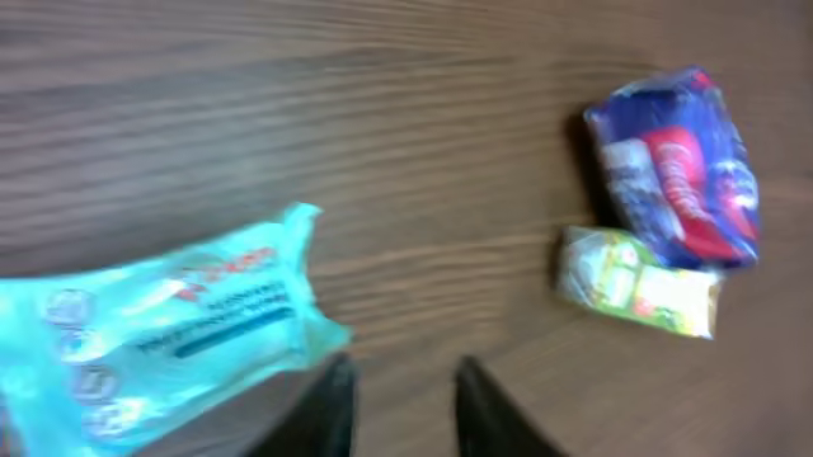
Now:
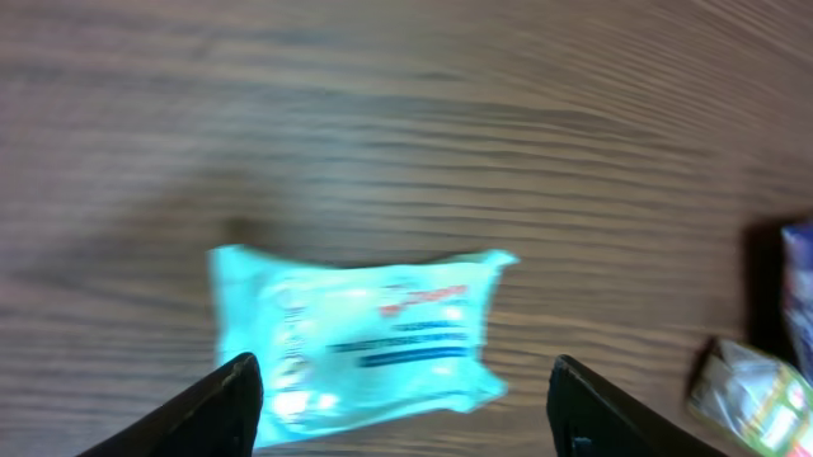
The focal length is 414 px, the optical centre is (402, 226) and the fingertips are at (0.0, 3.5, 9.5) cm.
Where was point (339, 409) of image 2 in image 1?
[165, 407]
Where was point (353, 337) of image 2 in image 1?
[158, 331]
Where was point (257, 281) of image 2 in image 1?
[26, 307]
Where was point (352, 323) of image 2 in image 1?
[151, 317]
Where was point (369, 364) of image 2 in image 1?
[186, 354]
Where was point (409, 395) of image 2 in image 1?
[240, 370]
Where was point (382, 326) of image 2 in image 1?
[188, 311]
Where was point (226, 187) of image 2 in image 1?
out of view
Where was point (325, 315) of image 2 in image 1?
[118, 318]
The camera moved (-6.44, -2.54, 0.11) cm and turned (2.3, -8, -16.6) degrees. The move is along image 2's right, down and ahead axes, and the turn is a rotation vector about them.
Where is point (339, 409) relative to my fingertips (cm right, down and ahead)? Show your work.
In image 1: (165, 407)
Lens distortion: small
With the camera's turn undone = (165, 407) rotated by (-2.3, 8, 16.6) degrees = (193, 349)
Disparity in x = 193 − 339 = -146 px
Pixels from centre = 193 − 402 = -209 px
Depth = (focal length × move right − pixels from centre × move ahead) / disparity = (414 × (-6.44) − (-209) × 0.11) / (-146) = (-2666.16 − (-22.99)) / (-146) = -2643.17 / (-146) = 18.1 cm
Right of the camera = (x − centre x) × depth / focal length = (339 − 402) × 18.1 / 414 = -2.8 cm
Down from the camera = (y − centre y) × depth / focal length = (409 − 226) × 18.1 / 414 = 8.0 cm
From the fingertips = (right, down, depth) − fingertips = (-2.8, 8.0, 18.1) − (0.0, 3.5, 9.5) = (-2.8, 4.5, 8.6) cm
Between the fingers? no
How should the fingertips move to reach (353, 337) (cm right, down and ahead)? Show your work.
In image 1: (158, 331)
Lens distortion: small
With the camera's turn undone = (158, 331) rotated by (-2.3, 8, 16.6) degrees = (208, 279)
Disparity in x = 208 − 353 = -145 px
Pixels from centre = 208 − 402 = -194 px
Depth = (focal length × move right − pixels from centre × move ahead) / disparity = (414 × (-6.44) − (-194) × 0.11) / (-145) = (-2666.16 − (-21.34)) / (-145) = -2644.82 / (-145) = 18.2 cm
Right of the camera = (x − centre x) × depth / focal length = (353 − 402) × 18.2 / 414 = -2.2 cm
Down from the camera = (y − centre y) × depth / focal length = (337 − 226) × 18.2 / 414 = 4.9 cm
From the fingertips = (right, down, depth) − fingertips = (-2.2, 4.9, 18.2) − (0.0, 3.5, 9.5) = (-2.2, 1.4, 8.7) cm
Between the fingers? no
